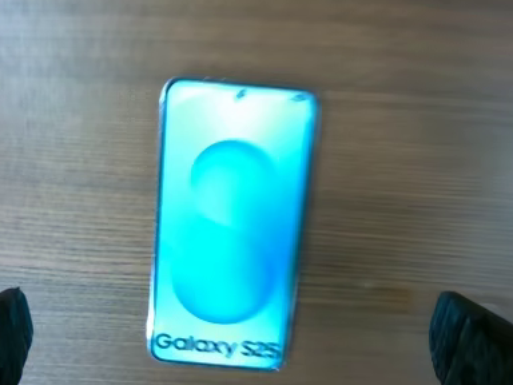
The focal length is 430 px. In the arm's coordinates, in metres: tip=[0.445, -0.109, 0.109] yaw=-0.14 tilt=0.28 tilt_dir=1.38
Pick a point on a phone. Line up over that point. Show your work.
Phone: pixel (238, 127)
Spot straight below the gripper: (232, 189)
Error right in the image ≈ 0.003 m
Error up in the image ≈ 0.029 m
Image right, in the arm's axes = (cos(yaw), sin(yaw)) = (cos(-0.14), sin(-0.14)) = (0.990, -0.140)
Image up, in the arm's axes = (-sin(yaw), cos(yaw)) = (0.140, 0.990)
Move = error right × image right + error up × image up = 0.003 × (0.990, -0.140) + 0.029 × (0.140, 0.990) = (0.007, 0.028) m
Goal = tip + move = (0.445, -0.109) + (0.007, 0.028) = (0.452, -0.081) m
Length of the move = √(0.007² + 0.028²) = 0.029 m
Lined up already (within 0.02 m)? 0.029 ≥ 0.02, so no
